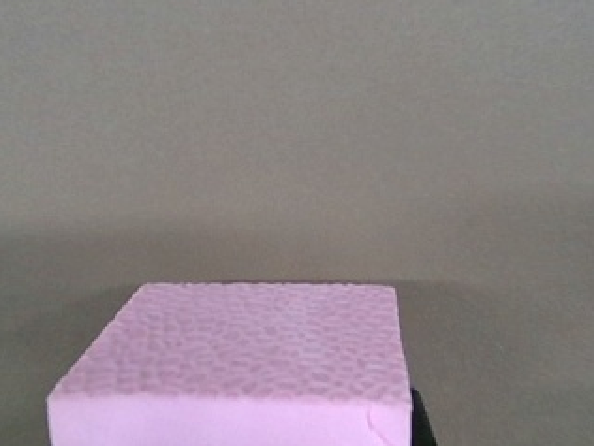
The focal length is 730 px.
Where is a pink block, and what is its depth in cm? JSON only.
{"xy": [232, 418], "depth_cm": 11.6}
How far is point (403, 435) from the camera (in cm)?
11.6
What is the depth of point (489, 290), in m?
0.183
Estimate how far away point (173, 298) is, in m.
0.159
